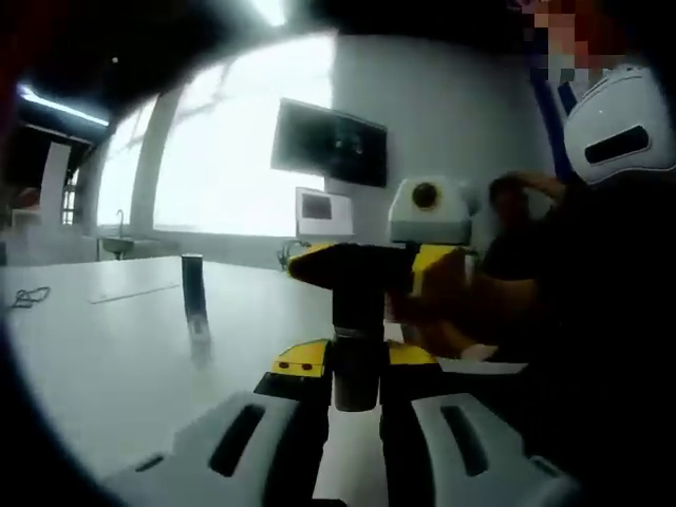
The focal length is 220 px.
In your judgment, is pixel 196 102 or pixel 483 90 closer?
pixel 483 90

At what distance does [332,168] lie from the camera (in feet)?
3.302

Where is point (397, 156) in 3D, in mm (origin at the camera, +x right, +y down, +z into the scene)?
(300, -501, 1180)

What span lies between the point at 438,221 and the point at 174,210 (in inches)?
81.53

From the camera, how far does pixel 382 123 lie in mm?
1195

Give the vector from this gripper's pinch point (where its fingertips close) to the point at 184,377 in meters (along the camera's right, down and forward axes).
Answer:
(-0.176, 0.097, 0.044)

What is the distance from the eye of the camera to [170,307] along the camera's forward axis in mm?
342

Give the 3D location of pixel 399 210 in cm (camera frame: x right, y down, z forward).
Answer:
(5.0, -3.2, 20.0)

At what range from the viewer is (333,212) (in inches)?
44.39

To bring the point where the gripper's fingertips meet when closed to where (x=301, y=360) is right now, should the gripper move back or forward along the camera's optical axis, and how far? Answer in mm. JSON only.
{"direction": "back", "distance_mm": 37}

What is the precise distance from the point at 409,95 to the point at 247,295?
140.6 cm

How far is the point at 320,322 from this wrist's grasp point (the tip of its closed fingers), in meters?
0.296

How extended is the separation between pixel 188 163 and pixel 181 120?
60.0cm

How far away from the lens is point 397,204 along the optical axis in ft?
0.664

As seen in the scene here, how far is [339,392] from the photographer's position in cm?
9.5

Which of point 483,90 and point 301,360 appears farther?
point 483,90

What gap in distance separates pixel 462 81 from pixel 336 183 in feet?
3.760

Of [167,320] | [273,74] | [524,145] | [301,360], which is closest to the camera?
[301,360]

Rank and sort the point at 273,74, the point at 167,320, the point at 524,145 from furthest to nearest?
1. the point at 273,74
2. the point at 524,145
3. the point at 167,320

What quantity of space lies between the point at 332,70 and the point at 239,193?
3.701 feet

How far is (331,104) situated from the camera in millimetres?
1270

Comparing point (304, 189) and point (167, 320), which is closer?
point (167, 320)

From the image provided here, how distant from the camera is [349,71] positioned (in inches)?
48.93

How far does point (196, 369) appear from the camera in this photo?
0.192m

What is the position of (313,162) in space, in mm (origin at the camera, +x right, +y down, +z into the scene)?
(-142, -374, 956)

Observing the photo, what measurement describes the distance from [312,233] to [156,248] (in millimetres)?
1701

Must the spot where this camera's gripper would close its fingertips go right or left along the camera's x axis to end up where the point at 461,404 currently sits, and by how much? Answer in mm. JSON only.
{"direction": "right", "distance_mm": 41}
